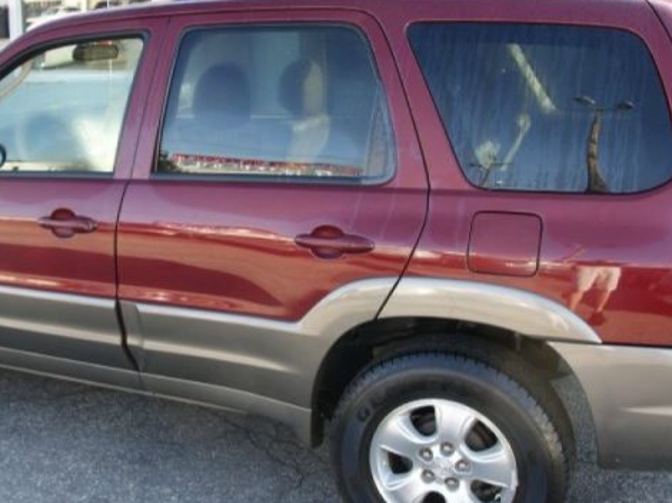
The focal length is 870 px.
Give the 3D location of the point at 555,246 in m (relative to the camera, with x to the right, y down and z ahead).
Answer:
(0.65, -0.02, 2.66)

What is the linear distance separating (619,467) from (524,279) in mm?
687

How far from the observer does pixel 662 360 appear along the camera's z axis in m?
2.65

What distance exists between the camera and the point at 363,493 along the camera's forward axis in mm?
2965

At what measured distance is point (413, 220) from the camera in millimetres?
2784

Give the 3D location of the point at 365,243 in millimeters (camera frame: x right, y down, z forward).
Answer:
(92, -26, 2822)

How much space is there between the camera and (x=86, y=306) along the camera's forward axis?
10.7 feet

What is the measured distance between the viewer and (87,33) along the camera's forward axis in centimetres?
332

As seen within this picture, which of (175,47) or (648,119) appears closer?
(648,119)

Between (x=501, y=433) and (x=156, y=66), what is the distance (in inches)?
69.7

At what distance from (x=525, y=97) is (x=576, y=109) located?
0.51ft

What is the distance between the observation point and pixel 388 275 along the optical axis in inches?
111

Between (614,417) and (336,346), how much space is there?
893mm

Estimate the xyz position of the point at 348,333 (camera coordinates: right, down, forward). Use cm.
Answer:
(4, 28, 294)

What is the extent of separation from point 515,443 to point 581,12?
1.34 meters

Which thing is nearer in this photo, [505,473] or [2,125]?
[505,473]

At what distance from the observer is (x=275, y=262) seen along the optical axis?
2939 millimetres

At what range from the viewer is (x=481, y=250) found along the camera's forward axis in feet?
8.93

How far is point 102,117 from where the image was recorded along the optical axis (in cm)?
329

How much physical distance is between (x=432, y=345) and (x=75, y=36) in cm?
183
